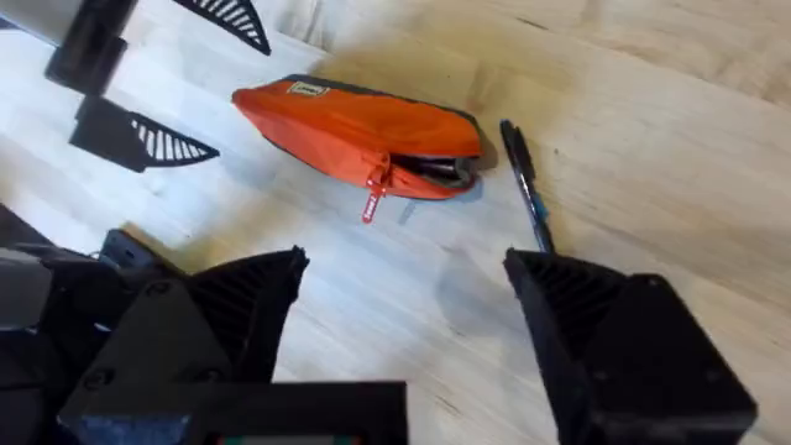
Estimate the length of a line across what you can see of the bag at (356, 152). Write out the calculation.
Actual size: about 20.7 cm
Edges: (257, 129), (475, 181)
Size in the image = sqrt((475 - 257)^2 + (181 - 129)^2) = 224 px
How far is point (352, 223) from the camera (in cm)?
45.4
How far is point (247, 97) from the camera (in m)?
0.407
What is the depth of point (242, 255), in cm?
49.9
